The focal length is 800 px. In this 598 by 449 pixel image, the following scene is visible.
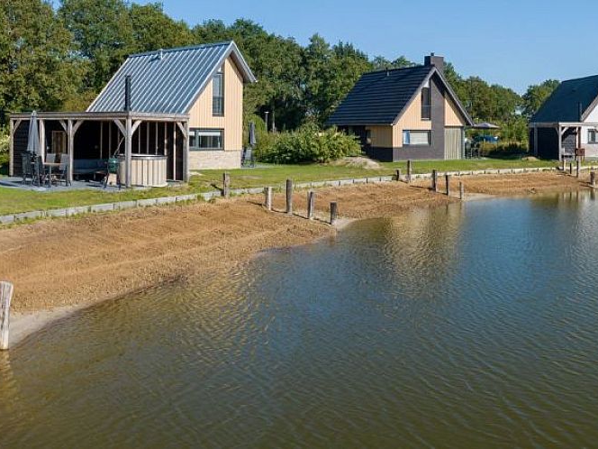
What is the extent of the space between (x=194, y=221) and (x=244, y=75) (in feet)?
58.1

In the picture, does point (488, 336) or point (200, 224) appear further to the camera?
point (200, 224)

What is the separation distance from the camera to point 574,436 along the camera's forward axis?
435 inches

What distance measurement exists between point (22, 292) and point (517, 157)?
157 feet

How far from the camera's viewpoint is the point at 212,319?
16734 mm

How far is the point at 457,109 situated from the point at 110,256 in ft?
121

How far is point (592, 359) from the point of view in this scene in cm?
1431

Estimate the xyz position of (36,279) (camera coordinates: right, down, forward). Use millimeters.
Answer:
(-5988, 1263, 18188)

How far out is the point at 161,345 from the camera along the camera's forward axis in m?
14.9

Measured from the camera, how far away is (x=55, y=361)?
13750 millimetres

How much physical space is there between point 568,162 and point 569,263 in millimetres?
33171

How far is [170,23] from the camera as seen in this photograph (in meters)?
65.5

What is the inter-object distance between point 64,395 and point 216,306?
587 cm

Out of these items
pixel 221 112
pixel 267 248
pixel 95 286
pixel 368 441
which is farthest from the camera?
pixel 221 112

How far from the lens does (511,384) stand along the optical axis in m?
13.0

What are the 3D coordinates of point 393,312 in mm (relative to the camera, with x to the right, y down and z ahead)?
(2077, 1937, 17594)

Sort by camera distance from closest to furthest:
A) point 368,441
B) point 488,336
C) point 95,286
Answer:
point 368,441 < point 488,336 < point 95,286

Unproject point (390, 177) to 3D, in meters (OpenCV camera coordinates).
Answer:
(4.79, -2.48, 41.75)

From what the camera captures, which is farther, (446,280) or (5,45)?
(5,45)

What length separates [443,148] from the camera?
53.5 meters

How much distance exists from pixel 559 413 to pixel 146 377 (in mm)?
6545

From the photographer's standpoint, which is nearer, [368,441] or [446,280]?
[368,441]

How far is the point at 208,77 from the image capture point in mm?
39750
